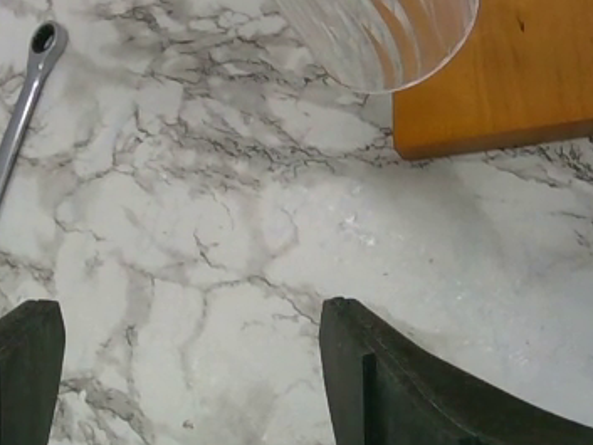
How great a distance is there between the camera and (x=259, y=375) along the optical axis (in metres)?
0.35

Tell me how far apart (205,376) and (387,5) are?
0.25m

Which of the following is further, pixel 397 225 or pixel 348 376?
pixel 397 225

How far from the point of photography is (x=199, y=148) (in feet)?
1.37

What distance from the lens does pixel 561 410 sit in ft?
0.96

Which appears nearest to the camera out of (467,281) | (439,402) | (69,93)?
(439,402)

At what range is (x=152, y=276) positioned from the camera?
40.5cm

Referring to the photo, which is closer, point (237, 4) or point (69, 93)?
point (237, 4)

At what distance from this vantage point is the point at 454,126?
1.066 ft

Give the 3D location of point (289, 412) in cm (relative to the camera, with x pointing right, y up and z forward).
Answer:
(-0.4, -9.8, 34.3)

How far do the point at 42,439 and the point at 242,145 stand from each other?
0.29 meters

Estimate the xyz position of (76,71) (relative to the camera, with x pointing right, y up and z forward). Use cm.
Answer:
(-16.9, 11.6, 49.1)

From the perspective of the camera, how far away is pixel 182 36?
1.481ft

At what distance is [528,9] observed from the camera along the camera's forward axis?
0.33 meters

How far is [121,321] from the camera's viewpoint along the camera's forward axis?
15.96 inches

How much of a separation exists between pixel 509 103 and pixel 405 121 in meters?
0.05

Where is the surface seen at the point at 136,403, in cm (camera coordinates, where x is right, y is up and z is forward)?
(-9.5, -10.8, 38.4)

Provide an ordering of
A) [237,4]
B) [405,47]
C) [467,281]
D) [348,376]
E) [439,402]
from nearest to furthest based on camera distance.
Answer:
1. [439,402]
2. [348,376]
3. [405,47]
4. [467,281]
5. [237,4]

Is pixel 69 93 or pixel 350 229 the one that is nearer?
pixel 350 229

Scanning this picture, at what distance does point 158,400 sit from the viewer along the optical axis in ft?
1.24

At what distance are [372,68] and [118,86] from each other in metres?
0.31

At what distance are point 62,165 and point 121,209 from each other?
0.243 ft

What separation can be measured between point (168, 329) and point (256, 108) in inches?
5.70
